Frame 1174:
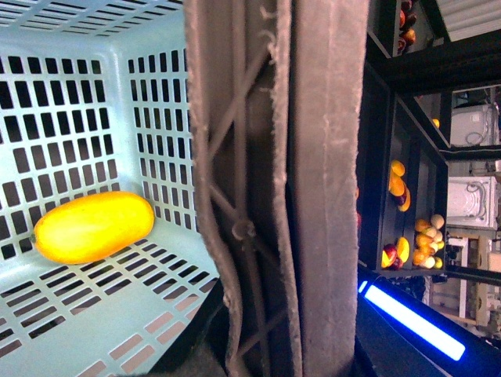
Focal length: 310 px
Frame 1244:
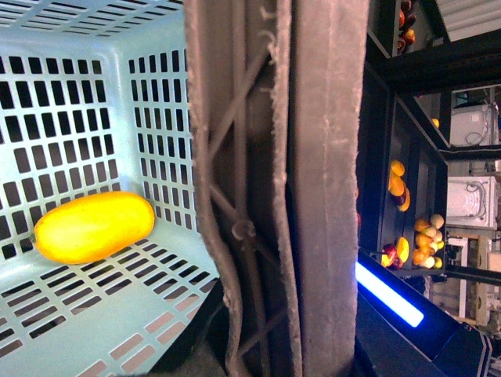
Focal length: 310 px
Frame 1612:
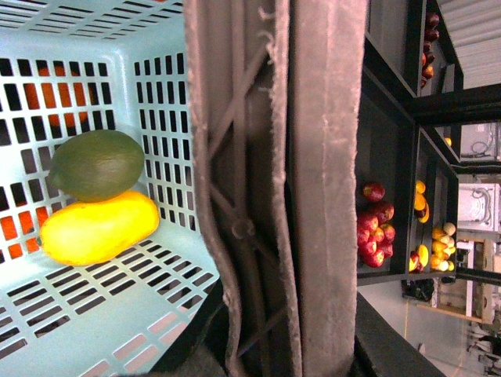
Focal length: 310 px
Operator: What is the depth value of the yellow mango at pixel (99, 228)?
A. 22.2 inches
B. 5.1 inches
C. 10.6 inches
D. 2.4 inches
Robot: C. 10.6 inches
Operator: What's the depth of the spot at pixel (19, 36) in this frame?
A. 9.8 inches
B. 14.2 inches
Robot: A. 9.8 inches
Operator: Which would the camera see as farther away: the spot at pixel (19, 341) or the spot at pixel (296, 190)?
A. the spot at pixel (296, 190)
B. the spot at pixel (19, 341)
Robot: B. the spot at pixel (19, 341)
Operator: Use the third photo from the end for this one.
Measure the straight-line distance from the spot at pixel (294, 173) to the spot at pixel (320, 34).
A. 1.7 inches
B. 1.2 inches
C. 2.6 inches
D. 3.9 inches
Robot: B. 1.2 inches
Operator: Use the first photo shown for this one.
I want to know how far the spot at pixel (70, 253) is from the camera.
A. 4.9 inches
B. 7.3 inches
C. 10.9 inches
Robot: C. 10.9 inches
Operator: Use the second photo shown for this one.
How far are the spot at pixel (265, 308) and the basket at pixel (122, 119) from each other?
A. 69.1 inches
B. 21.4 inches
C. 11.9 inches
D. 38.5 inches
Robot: C. 11.9 inches
